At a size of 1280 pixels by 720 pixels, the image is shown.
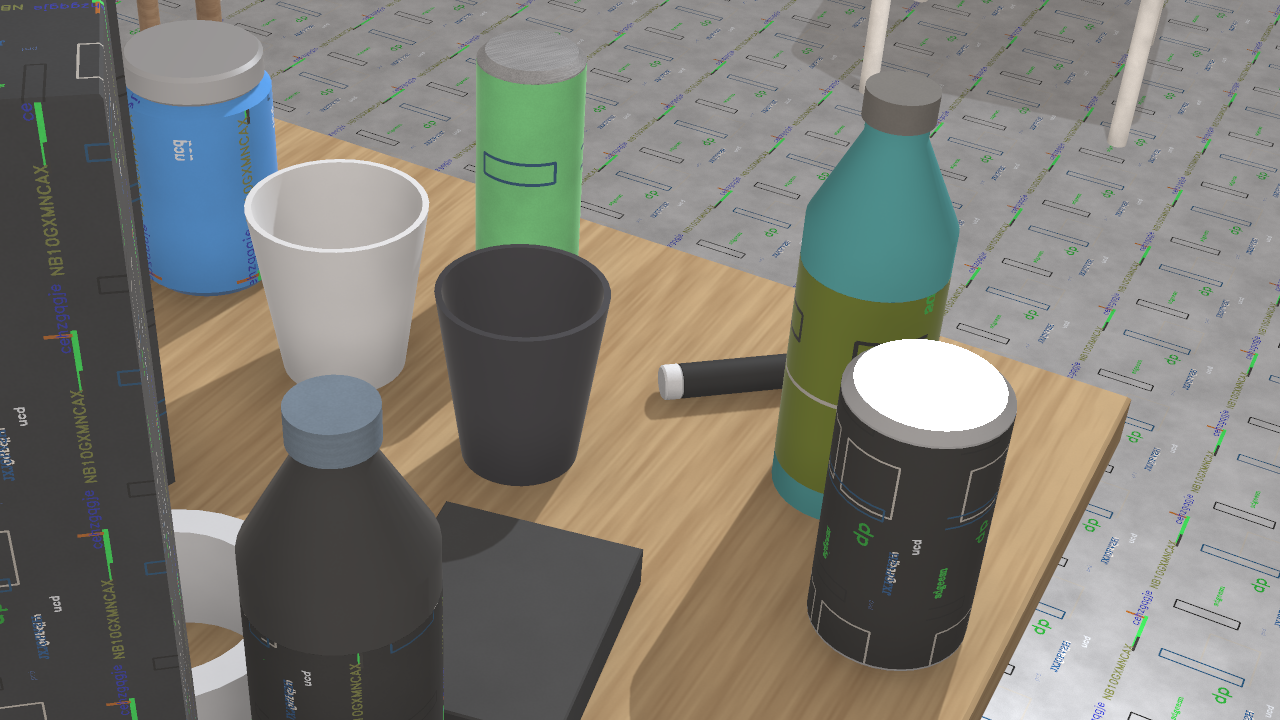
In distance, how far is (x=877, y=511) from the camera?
0.655m

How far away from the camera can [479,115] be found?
2.775 feet

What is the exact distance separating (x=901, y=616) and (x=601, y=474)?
17.1 cm

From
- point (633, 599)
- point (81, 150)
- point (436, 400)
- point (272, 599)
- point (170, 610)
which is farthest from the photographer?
point (436, 400)

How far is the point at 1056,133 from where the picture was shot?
8.575ft

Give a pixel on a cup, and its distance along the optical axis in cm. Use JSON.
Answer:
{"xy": [521, 377], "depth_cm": 73.7}

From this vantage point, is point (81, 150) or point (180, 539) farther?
point (180, 539)

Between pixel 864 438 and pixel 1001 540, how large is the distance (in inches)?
6.19

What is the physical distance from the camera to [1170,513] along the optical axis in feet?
6.249

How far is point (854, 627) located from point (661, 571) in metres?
0.093

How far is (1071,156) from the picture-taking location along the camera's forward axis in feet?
8.391

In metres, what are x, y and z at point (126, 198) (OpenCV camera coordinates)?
(-0.124, -0.039, 0.424)

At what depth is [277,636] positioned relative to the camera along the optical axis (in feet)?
1.784

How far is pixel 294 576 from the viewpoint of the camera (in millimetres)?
532

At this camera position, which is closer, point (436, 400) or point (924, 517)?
point (924, 517)

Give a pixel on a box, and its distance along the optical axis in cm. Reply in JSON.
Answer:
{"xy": [527, 614], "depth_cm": 68.6}

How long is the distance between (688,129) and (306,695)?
81.03 inches

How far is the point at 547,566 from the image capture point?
71.0cm

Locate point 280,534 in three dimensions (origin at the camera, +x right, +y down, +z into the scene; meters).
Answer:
(-0.110, 0.053, 0.534)
